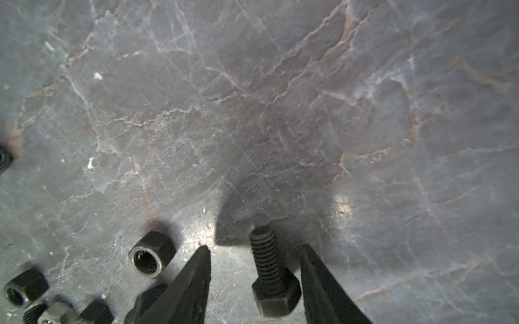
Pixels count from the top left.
1. Suppose the gripper doesn't move. Would the smaller silver nut near 62,312 need to move left to come in line with it?
(A) Yes
(B) No
B
2. Is the black nut near 152,253 outside the sphere of radius 5 inches centered on the gripper fingertips?
(A) No
(B) Yes
A
3. If the robot picked up the smaller silver nut near 62,312 and carried it over to the black nut near 152,253, would it move up or down in the image?
(A) down
(B) up
B
